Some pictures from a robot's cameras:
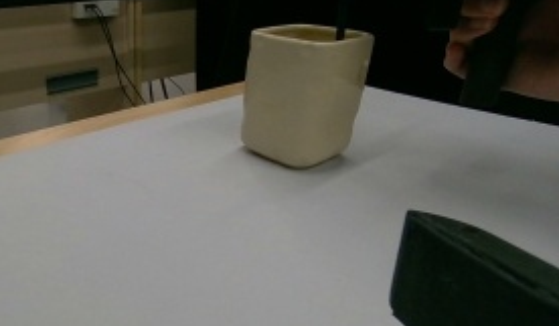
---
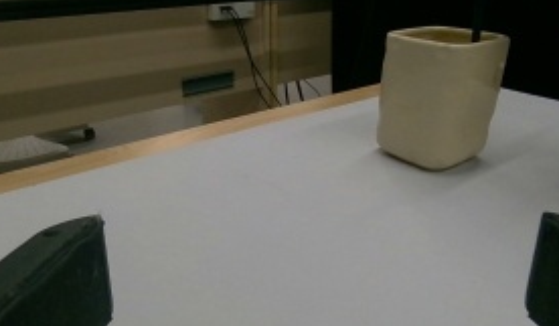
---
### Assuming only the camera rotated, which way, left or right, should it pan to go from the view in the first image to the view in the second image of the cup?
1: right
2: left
2

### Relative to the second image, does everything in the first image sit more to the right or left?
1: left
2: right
1

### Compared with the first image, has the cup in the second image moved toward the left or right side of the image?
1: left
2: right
2

